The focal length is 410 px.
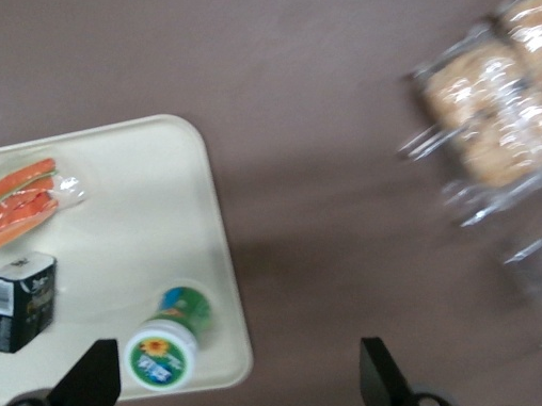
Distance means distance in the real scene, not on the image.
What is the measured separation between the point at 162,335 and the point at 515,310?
31.4 cm

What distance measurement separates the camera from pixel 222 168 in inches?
14.24

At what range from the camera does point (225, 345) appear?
1.310ft

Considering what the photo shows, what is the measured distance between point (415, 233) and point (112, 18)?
0.317 meters

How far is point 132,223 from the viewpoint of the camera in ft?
1.234

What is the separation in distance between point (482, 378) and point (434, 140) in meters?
0.239

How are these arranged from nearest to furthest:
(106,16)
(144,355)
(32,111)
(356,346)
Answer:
(144,355), (106,16), (32,111), (356,346)

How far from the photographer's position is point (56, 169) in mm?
365

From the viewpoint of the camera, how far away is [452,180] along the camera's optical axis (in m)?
0.351

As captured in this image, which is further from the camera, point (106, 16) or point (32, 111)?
point (32, 111)

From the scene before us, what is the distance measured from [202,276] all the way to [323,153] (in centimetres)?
15.9

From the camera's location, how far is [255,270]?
0.383 meters

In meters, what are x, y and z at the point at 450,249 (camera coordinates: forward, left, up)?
(0.365, -0.160, -0.042)

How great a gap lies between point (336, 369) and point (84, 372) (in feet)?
1.087

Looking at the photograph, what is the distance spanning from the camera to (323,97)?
0.342 m

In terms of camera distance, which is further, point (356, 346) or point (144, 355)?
point (356, 346)

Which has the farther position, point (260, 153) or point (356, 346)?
point (356, 346)

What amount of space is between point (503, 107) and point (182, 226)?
0.273 m

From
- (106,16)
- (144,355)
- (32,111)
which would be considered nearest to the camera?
(144,355)

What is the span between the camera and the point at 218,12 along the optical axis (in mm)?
331

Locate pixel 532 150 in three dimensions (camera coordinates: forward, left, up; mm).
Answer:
(290, -186, 37)

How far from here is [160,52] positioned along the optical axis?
0.341m

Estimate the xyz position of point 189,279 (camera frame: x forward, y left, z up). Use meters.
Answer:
(0.386, 0.077, -0.072)
